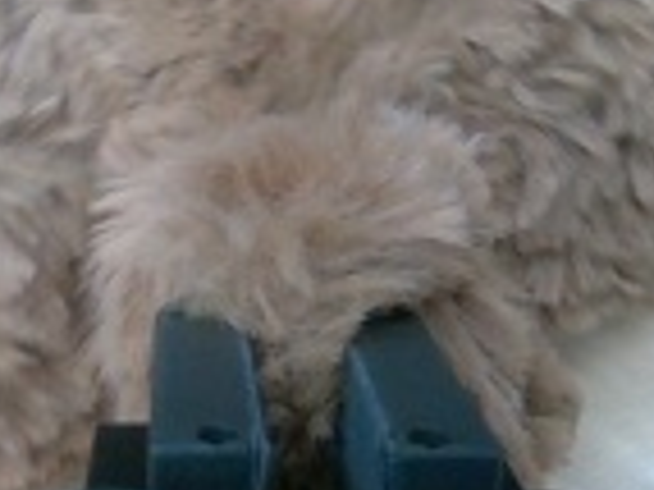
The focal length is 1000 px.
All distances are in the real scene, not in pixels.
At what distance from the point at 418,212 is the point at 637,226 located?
72 mm

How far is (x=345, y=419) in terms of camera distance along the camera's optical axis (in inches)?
4.07

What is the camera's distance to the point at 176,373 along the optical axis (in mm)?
100

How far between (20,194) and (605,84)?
10.3 centimetres

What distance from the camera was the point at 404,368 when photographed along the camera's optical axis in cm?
10.1

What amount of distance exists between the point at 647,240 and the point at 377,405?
0.12 m

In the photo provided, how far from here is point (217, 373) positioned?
0.10 meters

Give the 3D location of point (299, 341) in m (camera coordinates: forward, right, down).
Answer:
(0.118, -0.004, 0.011)

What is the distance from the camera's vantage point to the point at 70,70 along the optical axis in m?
0.17

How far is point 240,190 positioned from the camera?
0.14m

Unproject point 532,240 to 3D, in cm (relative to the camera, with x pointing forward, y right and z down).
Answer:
(18.4, 3.5, 0.0)

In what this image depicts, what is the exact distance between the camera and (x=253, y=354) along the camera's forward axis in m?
0.11

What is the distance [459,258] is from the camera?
136mm

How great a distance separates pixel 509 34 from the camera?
7.11 inches

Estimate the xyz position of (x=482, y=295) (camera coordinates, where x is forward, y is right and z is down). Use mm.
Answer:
(138, 20, 7)

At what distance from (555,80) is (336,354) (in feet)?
0.28
